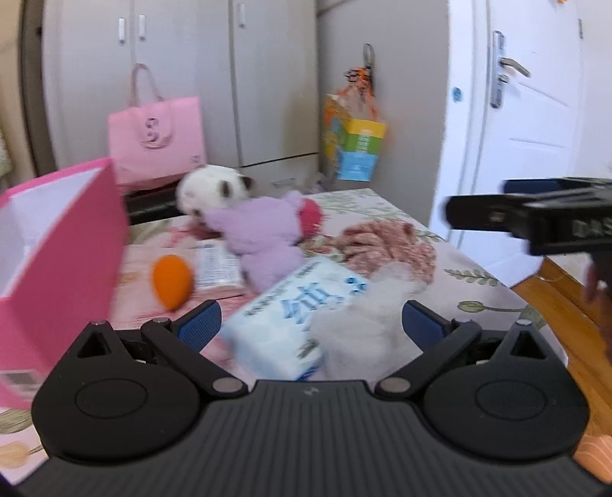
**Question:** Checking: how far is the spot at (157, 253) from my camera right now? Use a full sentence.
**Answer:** The spot at (157, 253) is at a depth of 30.4 centimetres.

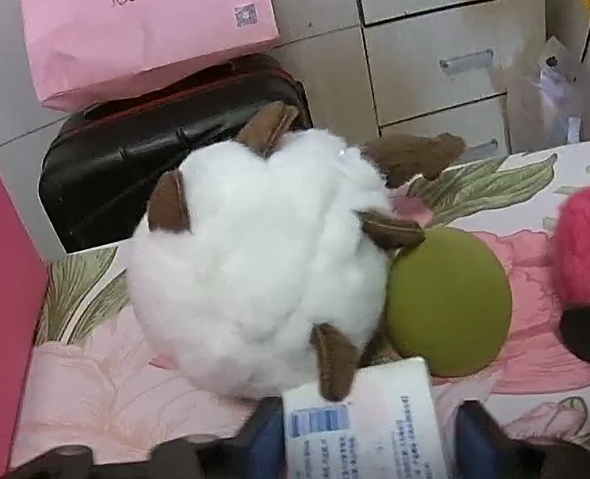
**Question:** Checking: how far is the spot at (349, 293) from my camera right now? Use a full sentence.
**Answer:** The spot at (349, 293) is at a depth of 14.7 centimetres.

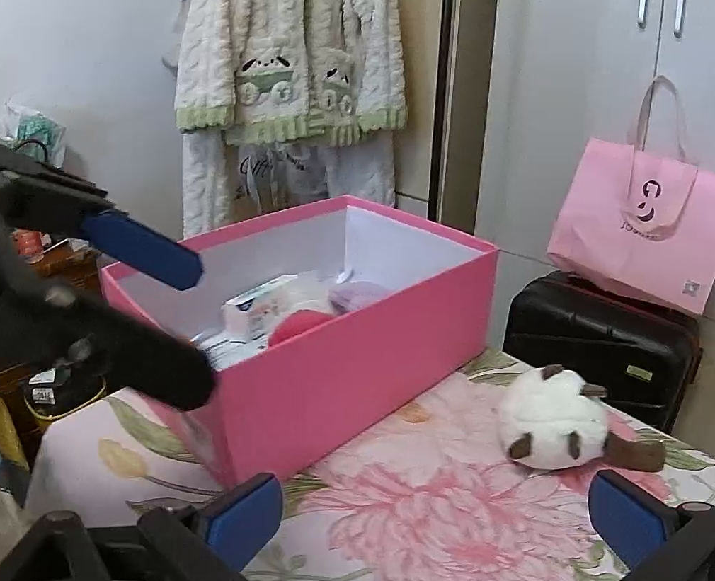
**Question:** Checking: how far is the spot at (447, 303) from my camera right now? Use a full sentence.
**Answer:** The spot at (447, 303) is at a depth of 41.5 centimetres.

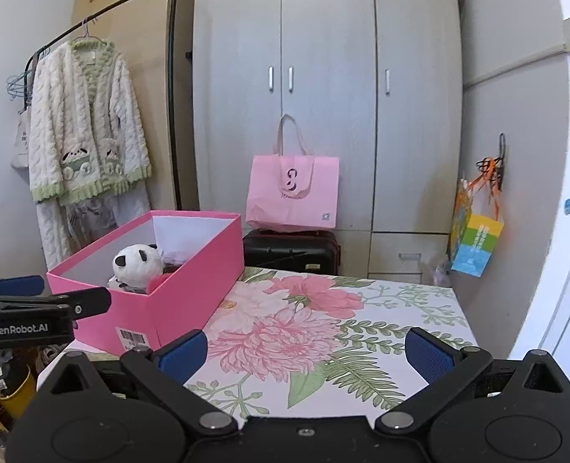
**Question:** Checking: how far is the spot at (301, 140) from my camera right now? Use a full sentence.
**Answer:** The spot at (301, 140) is at a depth of 110.4 centimetres.

